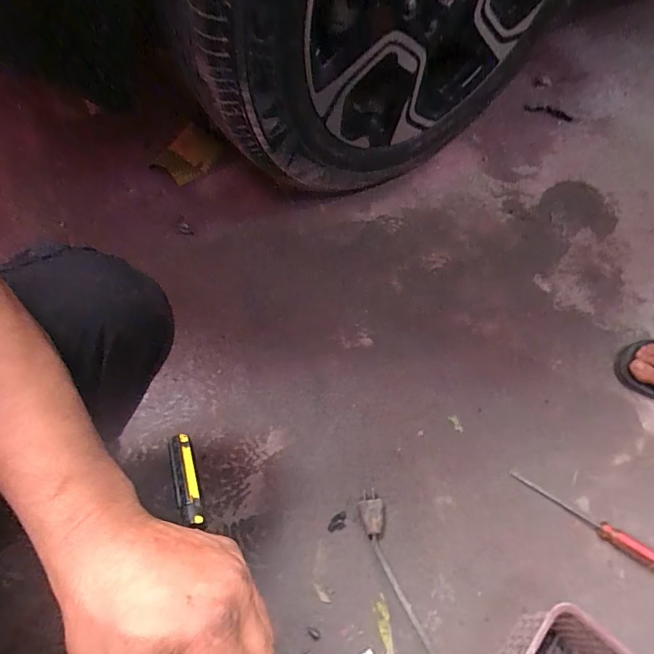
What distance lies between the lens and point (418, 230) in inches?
33.78

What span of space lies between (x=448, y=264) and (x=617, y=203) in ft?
1.347

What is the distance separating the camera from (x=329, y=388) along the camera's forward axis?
690mm

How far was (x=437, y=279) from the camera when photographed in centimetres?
82.5

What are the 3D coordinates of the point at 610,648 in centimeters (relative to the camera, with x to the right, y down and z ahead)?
(32.0, 36.4, 49.3)

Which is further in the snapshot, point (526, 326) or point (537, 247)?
point (537, 247)

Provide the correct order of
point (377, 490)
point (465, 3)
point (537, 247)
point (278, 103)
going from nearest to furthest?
1. point (278, 103)
2. point (377, 490)
3. point (465, 3)
4. point (537, 247)

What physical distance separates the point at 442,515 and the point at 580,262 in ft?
1.819

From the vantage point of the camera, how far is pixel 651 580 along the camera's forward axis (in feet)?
1.984

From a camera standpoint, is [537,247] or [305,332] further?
[537,247]

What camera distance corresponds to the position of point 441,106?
0.872 meters

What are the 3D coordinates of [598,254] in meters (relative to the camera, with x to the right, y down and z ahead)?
(0.532, -0.142, 0.855)

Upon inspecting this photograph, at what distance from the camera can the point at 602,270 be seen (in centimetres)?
83.6

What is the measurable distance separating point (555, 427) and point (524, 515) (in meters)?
0.151

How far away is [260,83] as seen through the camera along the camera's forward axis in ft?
1.742

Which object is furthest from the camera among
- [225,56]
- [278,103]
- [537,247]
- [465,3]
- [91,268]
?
[537,247]

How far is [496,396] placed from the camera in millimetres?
709

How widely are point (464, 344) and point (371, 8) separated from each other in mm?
539

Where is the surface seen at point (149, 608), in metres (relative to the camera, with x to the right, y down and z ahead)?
(-0.082, 0.130, 0.201)

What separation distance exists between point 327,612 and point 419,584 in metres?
0.128

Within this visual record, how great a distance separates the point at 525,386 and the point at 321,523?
1.290ft

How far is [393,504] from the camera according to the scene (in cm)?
62.8

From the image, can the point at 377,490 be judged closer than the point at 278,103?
No
